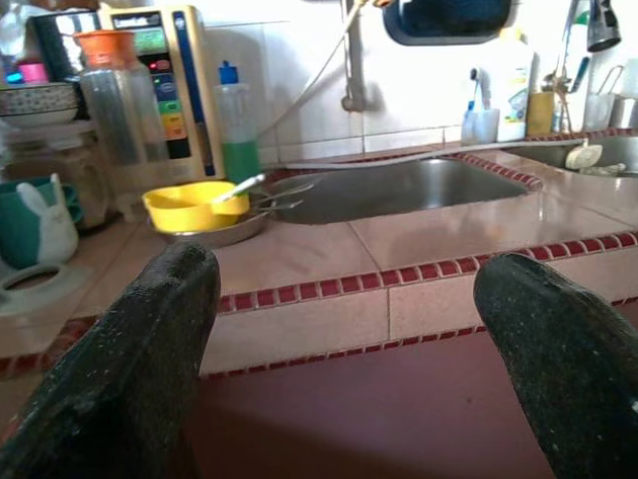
Please compute the straight-line distance between the spot at [408, 322] and the spot at [463, 178]. Answer in cm. Format: JSON -> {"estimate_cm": 49}
Out of the spot at [209, 154] and the spot at [409, 20], which one is the farther away? Format: JSON -> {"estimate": "spot at [409, 20]"}
From where this photo was taken, how far away is the spot at [326, 319]? Answer in cm. Format: JSON -> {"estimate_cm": 38}
Tell me if the spot at [396, 102] is farther away than the spot at [408, 322]. Format: JSON -> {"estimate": true}
I wonder if the spot at [463, 178] is further away from the camera than the spot at [622, 69]. Format: JSON -> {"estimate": false}
